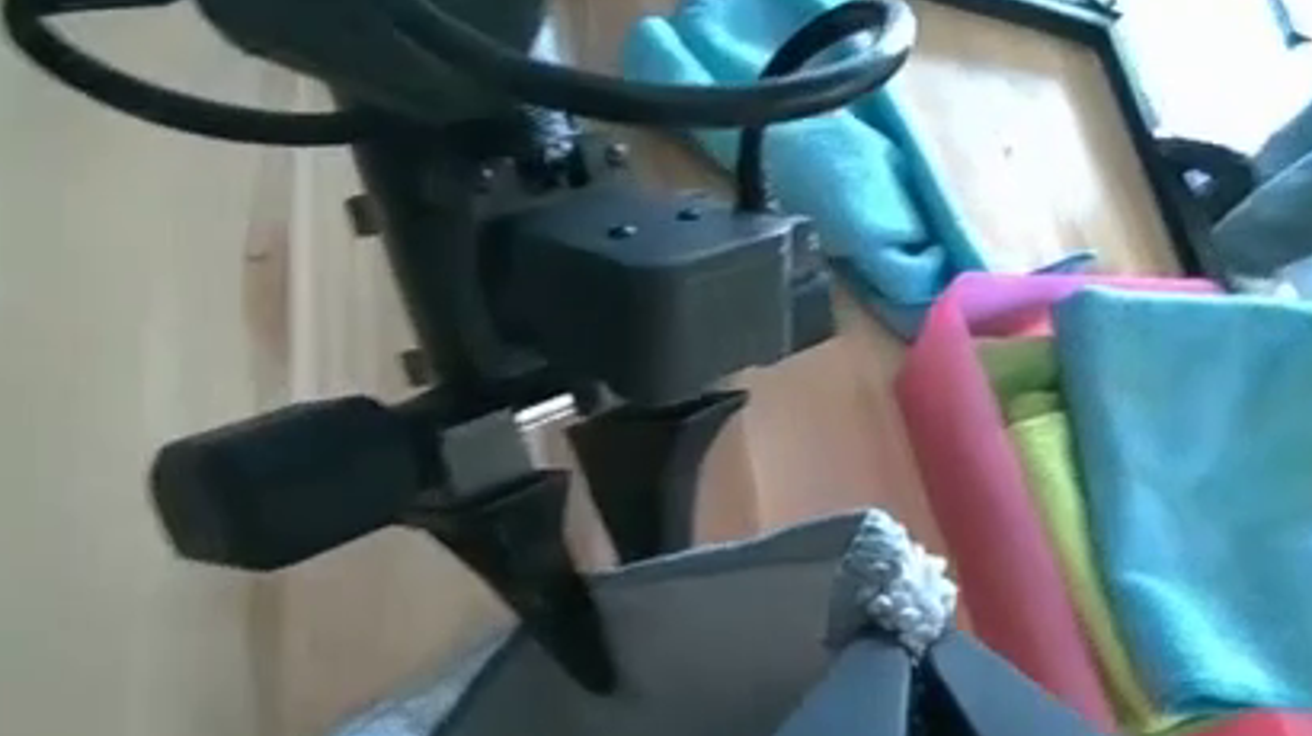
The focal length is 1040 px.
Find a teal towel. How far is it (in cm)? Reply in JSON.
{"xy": [1240, 539], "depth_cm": 45.4}
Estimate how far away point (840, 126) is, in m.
0.506
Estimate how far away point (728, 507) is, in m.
0.434
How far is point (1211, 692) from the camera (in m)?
0.413
